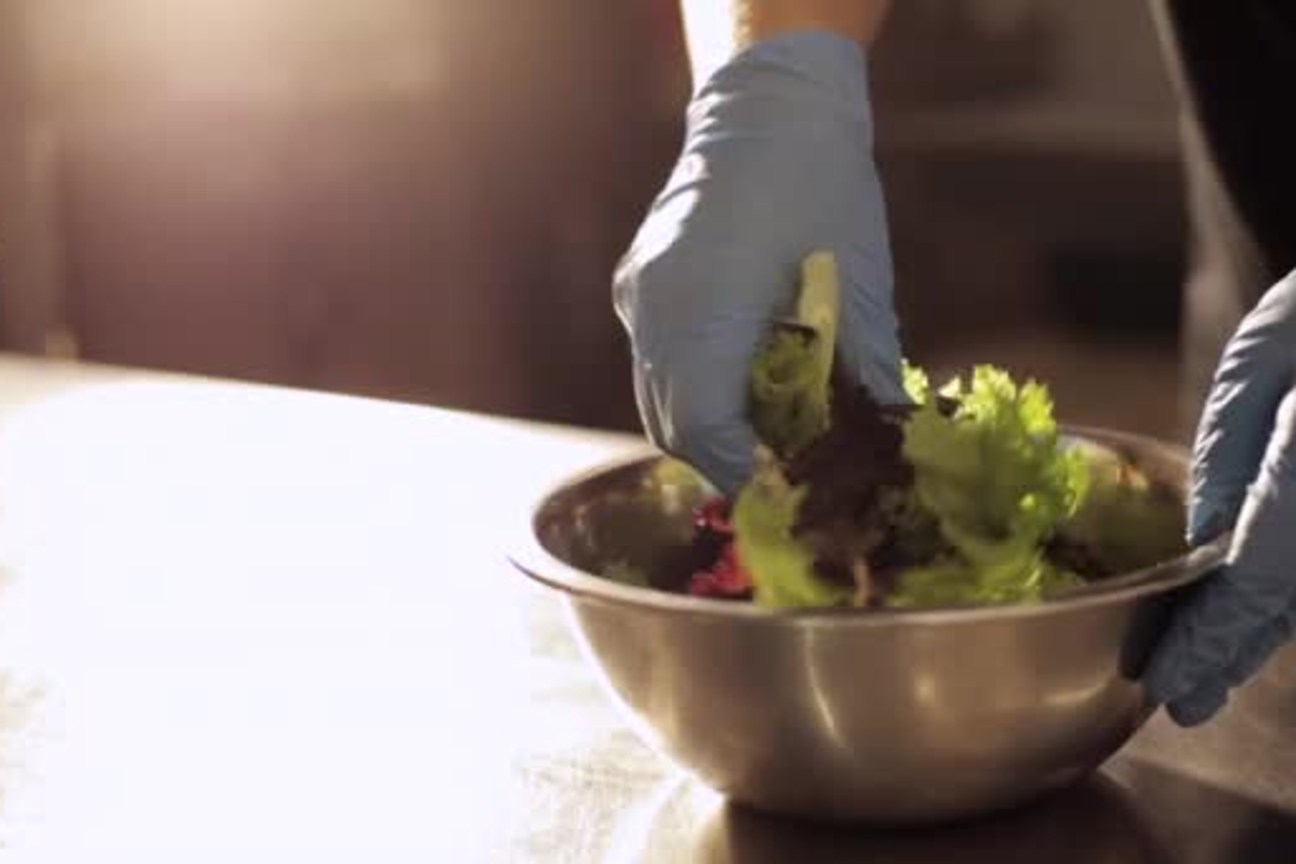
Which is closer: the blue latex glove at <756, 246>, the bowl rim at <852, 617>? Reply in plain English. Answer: Of the two, the blue latex glove at <756, 246> and the bowl rim at <852, 617>, the one nearest the camera is the bowl rim.
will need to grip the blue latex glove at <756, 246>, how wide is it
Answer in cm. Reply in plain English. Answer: From the image, the width of the blue latex glove at <756, 246> is estimated at 10.9 cm.
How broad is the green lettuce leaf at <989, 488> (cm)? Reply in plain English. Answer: The real width of the green lettuce leaf at <989, 488> is roughly 9.0 cm.
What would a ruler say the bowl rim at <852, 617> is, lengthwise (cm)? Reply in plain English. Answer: At full length, the bowl rim at <852, 617> measures close to 27.0 cm.
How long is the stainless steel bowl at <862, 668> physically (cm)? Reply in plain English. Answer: Along its longest axis, the stainless steel bowl at <862, 668> measures 24.3 cm.
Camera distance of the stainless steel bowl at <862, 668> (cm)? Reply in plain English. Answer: In this image, the depth of the stainless steel bowl at <862, 668> is roughly 112.2 cm.
